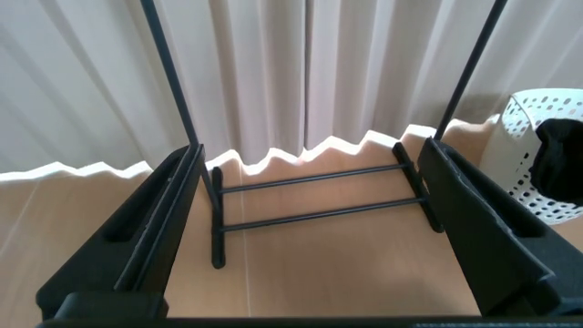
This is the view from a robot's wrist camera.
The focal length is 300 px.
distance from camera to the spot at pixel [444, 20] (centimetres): 94.1
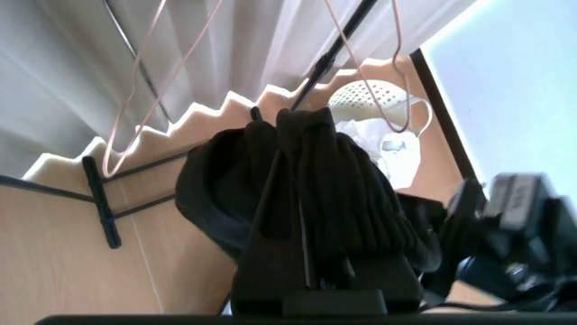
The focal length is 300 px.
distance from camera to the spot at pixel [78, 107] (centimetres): 86.5
